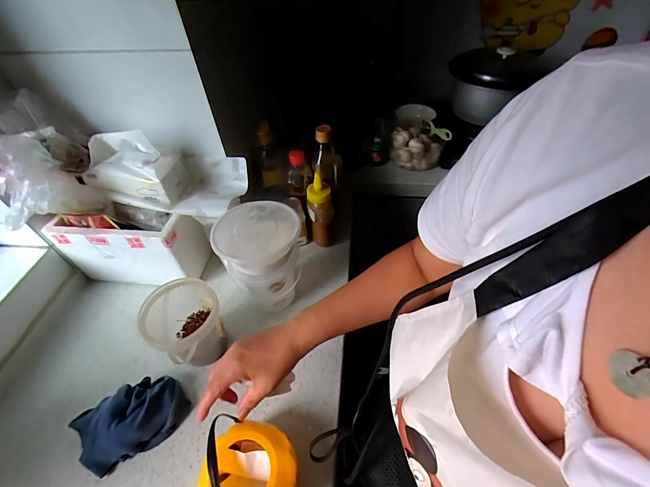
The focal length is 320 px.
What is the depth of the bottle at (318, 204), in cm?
69.6
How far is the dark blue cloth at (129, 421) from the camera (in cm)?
49.9
